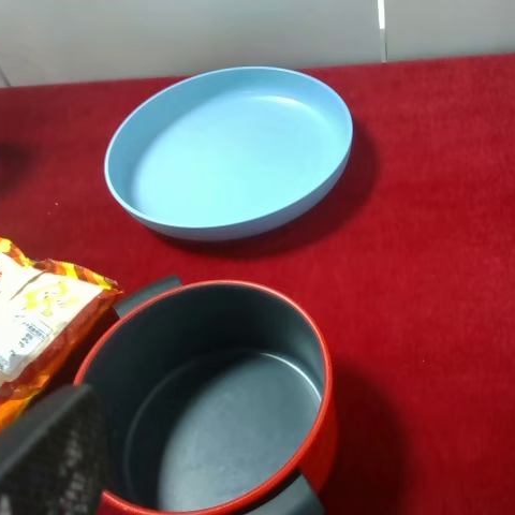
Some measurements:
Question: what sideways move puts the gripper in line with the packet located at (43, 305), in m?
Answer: Lining my fingers up with the packet located at (43, 305) takes a sideways move of 0.188 m left.

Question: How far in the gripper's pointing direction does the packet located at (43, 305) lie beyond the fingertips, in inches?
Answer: For the fingertips to be even with the packet located at (43, 305), the arm must advance 12.1 in.

